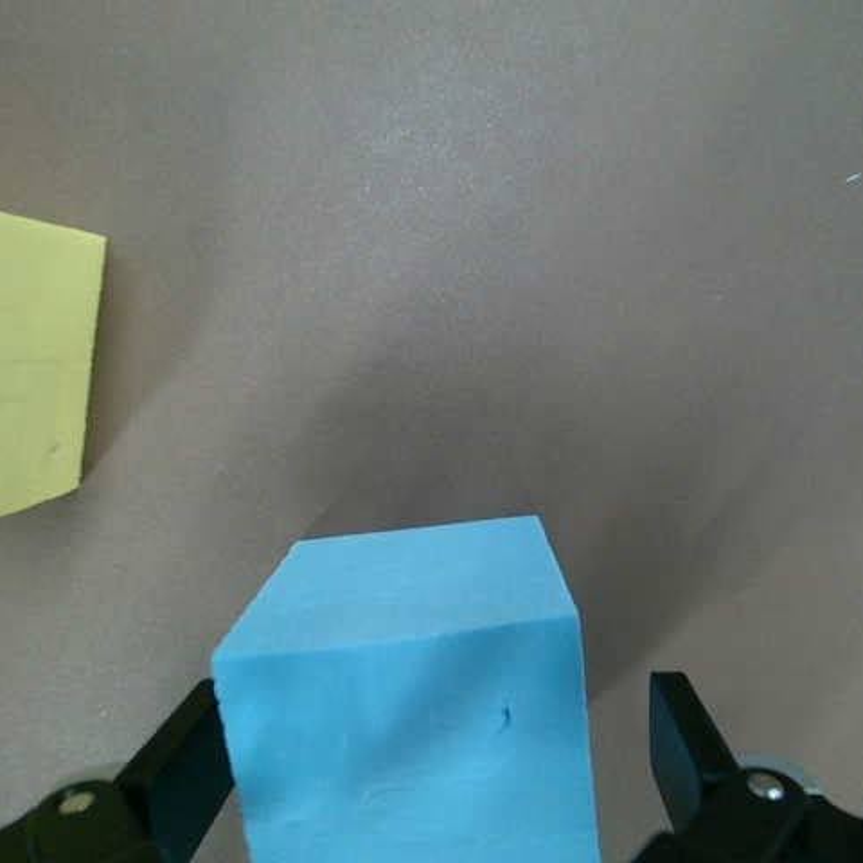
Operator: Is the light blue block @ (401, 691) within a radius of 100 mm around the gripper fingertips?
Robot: yes
